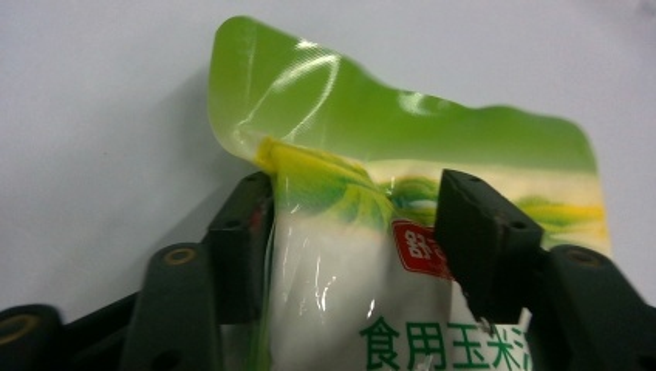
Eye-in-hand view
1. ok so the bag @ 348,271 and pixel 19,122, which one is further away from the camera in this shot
pixel 19,122
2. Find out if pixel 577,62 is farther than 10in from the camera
no
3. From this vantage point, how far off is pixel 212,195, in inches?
around 4.4in
